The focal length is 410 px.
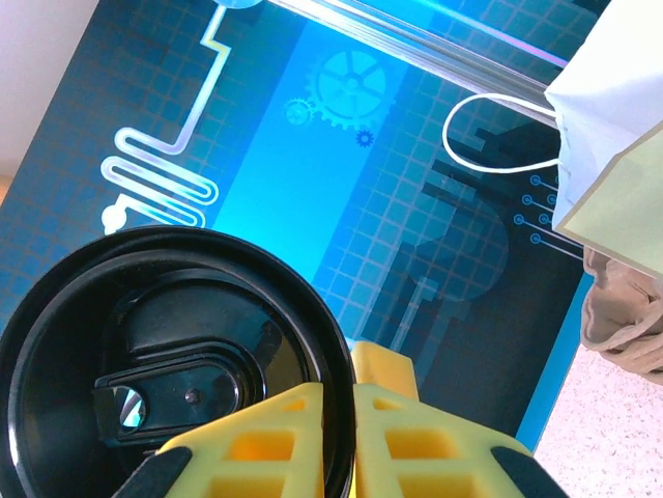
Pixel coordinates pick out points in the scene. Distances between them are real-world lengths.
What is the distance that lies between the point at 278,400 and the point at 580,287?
0.73 metres

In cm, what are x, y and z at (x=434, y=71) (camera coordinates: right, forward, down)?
(17.4, 68.9, -31.1)

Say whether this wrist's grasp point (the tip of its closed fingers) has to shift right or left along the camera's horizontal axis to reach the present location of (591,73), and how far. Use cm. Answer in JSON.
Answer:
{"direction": "right", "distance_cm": 21.5}

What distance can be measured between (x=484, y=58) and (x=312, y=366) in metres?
0.71

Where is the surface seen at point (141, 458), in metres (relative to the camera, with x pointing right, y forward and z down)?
(-0.051, 0.108, 0.055)

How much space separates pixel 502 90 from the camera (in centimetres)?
67.7

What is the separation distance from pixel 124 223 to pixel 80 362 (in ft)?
2.11

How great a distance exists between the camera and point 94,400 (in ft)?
0.36

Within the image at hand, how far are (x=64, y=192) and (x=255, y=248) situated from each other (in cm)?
73.3

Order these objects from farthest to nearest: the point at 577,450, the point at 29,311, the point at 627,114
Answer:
the point at 577,450 → the point at 627,114 → the point at 29,311

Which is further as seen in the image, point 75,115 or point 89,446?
point 75,115

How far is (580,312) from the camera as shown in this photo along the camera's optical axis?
25.49 inches

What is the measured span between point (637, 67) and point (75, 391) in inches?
16.21

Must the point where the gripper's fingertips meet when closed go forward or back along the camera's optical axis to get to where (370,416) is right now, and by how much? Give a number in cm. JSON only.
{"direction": "back", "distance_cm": 2.0}

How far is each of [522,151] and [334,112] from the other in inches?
12.98

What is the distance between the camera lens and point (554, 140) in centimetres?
69.2

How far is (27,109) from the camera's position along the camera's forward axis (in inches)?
26.85

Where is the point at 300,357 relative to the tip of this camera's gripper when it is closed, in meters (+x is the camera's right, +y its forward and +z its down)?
(-0.010, 0.010, -0.008)

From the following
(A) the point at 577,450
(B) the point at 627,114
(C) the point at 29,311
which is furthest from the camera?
(A) the point at 577,450

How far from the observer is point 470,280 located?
680mm

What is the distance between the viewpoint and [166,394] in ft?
0.35

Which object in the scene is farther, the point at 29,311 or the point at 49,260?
the point at 49,260

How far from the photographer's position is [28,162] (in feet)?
2.23

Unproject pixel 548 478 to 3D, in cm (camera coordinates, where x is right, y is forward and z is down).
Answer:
(3.0, 5.5, 3.1)

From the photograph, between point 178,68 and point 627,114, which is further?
point 178,68

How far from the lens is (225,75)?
0.69m

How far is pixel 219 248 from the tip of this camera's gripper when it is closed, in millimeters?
46
